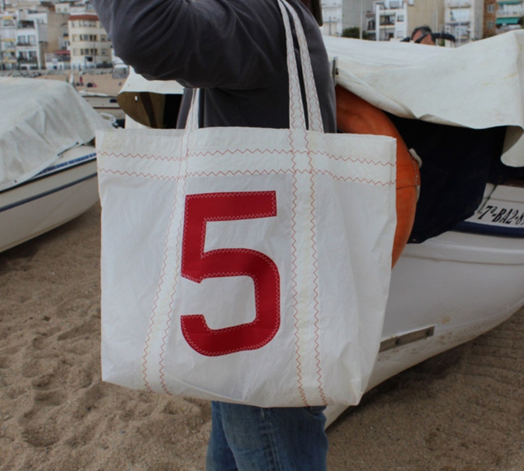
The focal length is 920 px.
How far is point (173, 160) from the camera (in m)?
2.89
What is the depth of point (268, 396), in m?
2.88
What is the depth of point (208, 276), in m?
2.85
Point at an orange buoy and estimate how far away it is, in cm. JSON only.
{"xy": [405, 162], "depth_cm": 321.9}
